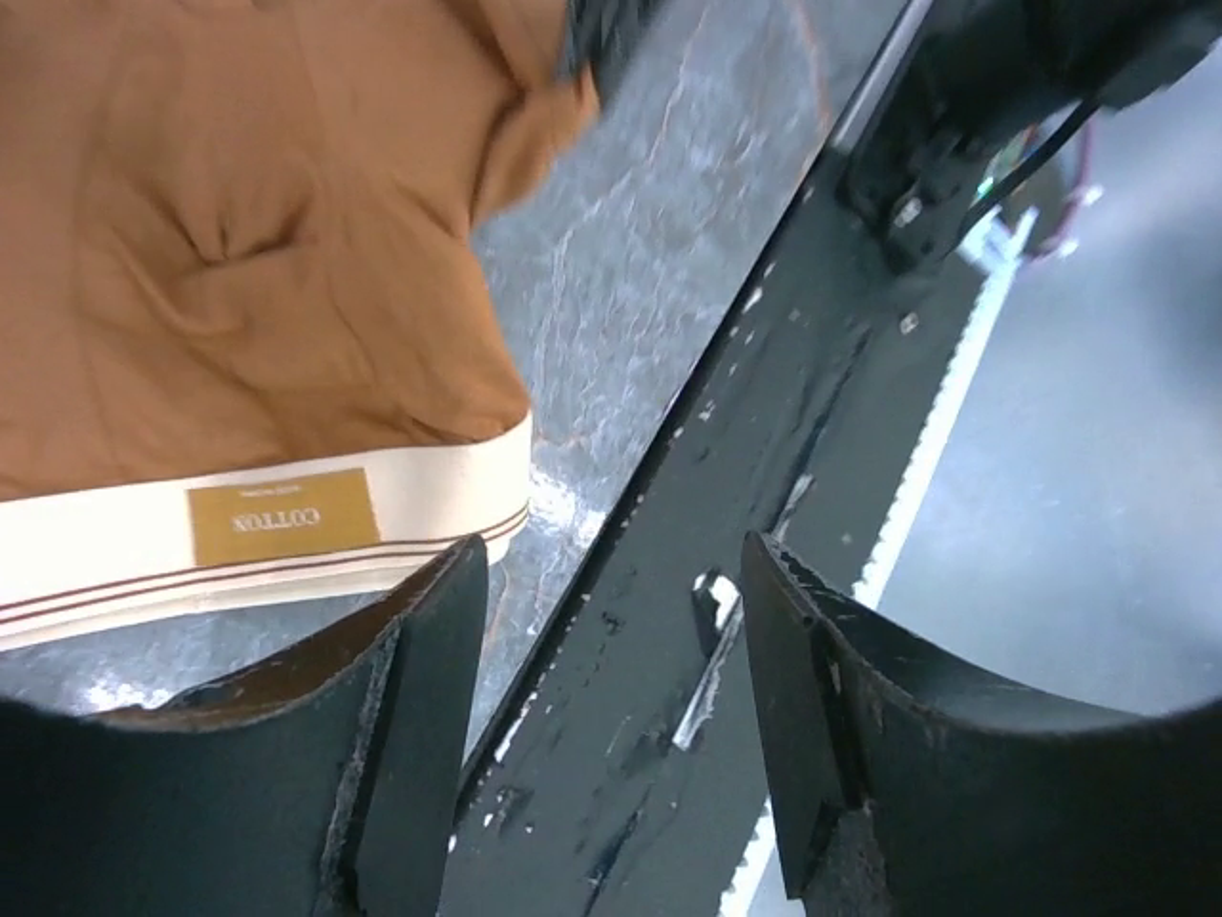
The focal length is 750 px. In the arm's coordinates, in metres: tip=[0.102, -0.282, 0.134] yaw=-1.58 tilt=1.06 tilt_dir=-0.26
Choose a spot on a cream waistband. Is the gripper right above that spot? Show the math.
Cream waistband: pixel (104, 558)
Spot straight below the gripper: (469, 557)
Error right in the picture ≈ -0.109 m
Error up in the picture ≈ -0.001 m
Picture right, in the arm's axes = (cos(yaw), sin(yaw)) = (cos(-1.58), sin(-1.58)) = (-0.009, -1.000)
Picture up, in the arm's axes = (-sin(yaw), cos(yaw)) = (1.000, -0.009)
Move = error right × picture right + error up × picture up = -0.109 × (-0.009, -1.000) + (-0.001) × (1.000, -0.009) = (0.000, 0.109) m
New position = tip + move = (0.102, -0.282) + (0.000, 0.109) = (0.102, -0.173) m
Length of the move = √(0.000² + 0.109²) = 0.109 m
Lined up (within 0.02 m)? 0.109 ≥ 0.02, so no
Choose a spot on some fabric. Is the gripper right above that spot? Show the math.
Fabric: pixel (264, 402)
Spot straight below the gripper: (469, 557)
Error right in the picture ≈ -0.068 m
Error up in the picture ≈ 0.048 m
Picture right, in the arm's axes = (cos(yaw), sin(yaw)) = (cos(-1.58), sin(-1.58)) = (-0.009, -1.000)
Picture up, in the arm's axes = (-sin(yaw), cos(yaw)) = (1.000, -0.009)
Move = error right × picture right + error up × picture up = -0.068 × (-0.009, -1.000) + 0.048 × (1.000, -0.009) = (0.049, 0.068) m
New position = tip + move = (0.102, -0.282) + (0.049, 0.068) = (0.151, -0.214) m
Length of the move = √(0.049² + 0.068²) = 0.084 m
Lined up (within 0.02 m)? 0.084 ≥ 0.02, so no
